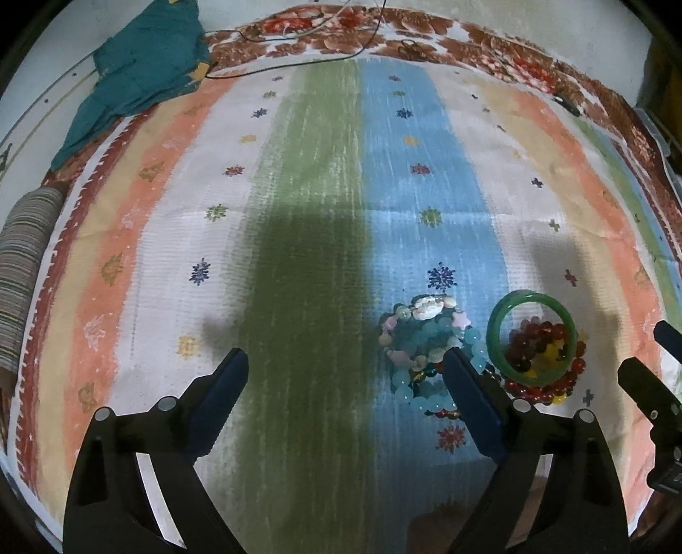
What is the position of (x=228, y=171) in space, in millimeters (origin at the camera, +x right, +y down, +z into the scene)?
(-121, -113, 235)

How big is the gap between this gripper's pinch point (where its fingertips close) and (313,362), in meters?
0.042

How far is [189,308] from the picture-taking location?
0.175 m

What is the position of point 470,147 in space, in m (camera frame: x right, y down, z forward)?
(0.146, -0.155, 0.252)

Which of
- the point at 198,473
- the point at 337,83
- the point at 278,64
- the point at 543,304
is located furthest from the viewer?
the point at 278,64

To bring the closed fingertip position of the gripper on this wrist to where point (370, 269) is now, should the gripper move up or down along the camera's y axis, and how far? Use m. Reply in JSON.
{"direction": "up", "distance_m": 0.043}

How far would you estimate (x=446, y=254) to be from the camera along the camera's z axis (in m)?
0.196

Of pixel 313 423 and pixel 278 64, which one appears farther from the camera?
pixel 278 64

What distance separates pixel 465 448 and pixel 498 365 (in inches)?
2.50

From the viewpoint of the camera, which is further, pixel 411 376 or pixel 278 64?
pixel 278 64

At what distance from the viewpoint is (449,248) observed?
0.198 meters

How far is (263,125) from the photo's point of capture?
26.9cm

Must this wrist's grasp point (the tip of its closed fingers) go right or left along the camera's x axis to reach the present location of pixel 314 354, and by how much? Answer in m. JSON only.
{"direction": "left", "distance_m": 0.020}

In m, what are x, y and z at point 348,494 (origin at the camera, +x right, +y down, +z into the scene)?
(0.002, 0.133, 0.124)

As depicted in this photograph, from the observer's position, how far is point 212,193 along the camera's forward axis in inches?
8.75

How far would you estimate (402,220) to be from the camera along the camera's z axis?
21.0cm

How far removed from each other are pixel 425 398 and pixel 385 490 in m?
0.068

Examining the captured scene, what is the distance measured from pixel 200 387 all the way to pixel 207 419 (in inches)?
0.46

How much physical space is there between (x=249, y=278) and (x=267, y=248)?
1.12 inches

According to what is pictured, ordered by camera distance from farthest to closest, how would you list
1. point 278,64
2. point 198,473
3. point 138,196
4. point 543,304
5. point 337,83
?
1. point 278,64
2. point 337,83
3. point 138,196
4. point 543,304
5. point 198,473

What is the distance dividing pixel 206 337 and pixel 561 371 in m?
0.261

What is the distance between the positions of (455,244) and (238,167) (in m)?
0.223

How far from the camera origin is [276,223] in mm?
207

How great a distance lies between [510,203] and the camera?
0.217 m

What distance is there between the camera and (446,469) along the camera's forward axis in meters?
0.132

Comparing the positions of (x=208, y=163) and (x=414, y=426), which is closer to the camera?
(x=414, y=426)

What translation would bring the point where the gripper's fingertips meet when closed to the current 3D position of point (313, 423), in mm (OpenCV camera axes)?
(-19, 54, 14)
